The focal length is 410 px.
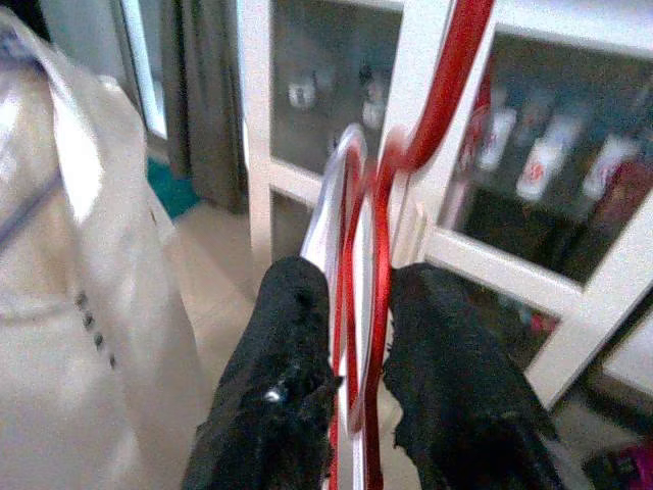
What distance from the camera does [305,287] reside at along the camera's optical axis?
0.078 m

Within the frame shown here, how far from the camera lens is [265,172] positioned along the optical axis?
88.4 cm

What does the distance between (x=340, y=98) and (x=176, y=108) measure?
2.464 feet

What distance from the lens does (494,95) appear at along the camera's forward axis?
612 mm

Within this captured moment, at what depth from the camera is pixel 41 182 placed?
27.6 centimetres

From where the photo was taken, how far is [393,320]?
0.309ft

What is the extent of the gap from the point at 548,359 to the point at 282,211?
617 mm

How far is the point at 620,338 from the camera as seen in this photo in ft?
2.136

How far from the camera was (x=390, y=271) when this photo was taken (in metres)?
0.101

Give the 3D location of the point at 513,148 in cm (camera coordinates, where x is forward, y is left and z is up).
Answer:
(64.9, -29.4, 14.5)

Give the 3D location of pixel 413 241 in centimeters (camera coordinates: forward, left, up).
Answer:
(73.5, -15.4, -0.2)

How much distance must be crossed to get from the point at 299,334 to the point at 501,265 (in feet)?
2.279

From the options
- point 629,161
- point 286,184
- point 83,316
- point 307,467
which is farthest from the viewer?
point 286,184

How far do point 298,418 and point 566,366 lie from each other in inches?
31.79

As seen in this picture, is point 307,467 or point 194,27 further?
point 194,27

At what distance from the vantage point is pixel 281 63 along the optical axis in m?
0.766

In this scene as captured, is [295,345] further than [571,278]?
No

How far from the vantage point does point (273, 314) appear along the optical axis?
0.233 ft

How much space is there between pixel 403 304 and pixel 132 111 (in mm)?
341

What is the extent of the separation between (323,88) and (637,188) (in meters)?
0.529

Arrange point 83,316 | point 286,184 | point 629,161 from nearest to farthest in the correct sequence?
point 83,316 → point 629,161 → point 286,184

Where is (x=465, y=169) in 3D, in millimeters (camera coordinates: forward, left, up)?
(674, -227, 115)
